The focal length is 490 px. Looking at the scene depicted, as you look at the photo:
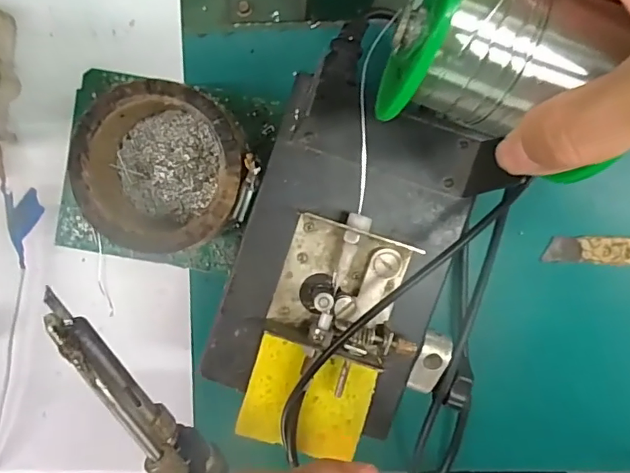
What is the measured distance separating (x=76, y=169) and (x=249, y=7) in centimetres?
15.1

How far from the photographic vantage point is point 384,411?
275 millimetres

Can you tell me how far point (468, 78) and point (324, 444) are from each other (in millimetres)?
198

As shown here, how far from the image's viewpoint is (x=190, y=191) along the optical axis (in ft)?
1.018

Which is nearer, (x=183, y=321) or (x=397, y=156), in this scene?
(x=397, y=156)

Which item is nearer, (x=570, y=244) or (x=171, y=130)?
(x=171, y=130)

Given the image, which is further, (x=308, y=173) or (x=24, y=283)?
(x=24, y=283)

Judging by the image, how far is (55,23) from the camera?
30.5 centimetres

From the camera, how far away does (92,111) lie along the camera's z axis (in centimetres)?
25.4

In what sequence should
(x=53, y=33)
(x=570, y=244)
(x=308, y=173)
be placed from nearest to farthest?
(x=308, y=173)
(x=53, y=33)
(x=570, y=244)

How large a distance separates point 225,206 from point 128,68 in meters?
0.129

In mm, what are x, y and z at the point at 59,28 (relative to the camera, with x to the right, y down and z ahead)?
(-172, -139, 305)

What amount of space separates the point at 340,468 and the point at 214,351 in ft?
0.307

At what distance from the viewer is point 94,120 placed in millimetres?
256

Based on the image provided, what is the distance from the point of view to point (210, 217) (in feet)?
0.881

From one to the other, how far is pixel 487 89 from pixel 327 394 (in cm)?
17.4

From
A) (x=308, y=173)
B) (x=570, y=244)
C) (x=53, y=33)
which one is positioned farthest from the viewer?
(x=570, y=244)

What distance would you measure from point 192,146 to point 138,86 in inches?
2.24

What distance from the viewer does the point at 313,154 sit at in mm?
261

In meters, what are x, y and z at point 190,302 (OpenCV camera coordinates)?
(-0.088, 0.046, 0.334)

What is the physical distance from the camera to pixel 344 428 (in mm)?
271

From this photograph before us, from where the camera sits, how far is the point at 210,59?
31.7 centimetres

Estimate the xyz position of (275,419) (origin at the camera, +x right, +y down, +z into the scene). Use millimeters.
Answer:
(-23, 100, 271)
